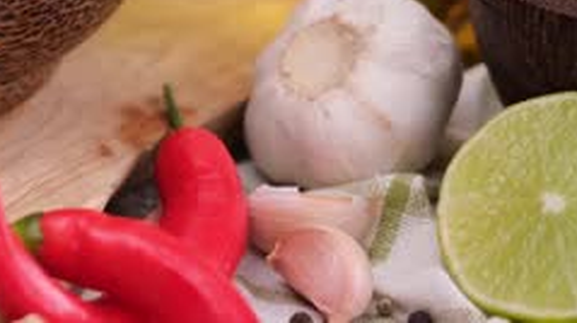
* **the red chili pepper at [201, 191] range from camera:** 54.0cm.
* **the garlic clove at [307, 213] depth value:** 53.7cm.
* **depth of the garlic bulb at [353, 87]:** 56.0cm.
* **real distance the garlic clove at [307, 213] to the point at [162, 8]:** 15.0cm.
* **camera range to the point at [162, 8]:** 68.0cm.
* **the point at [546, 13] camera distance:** 53.1cm.
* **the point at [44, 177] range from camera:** 56.9cm.
